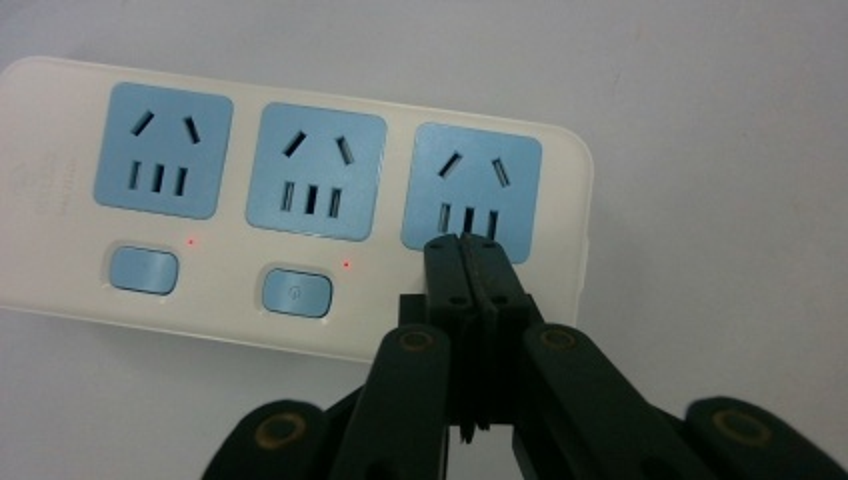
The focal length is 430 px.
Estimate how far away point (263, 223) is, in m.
0.115
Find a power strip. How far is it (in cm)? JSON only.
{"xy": [225, 209], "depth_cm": 11.6}
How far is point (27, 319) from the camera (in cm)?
14.4
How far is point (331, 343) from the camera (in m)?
0.114
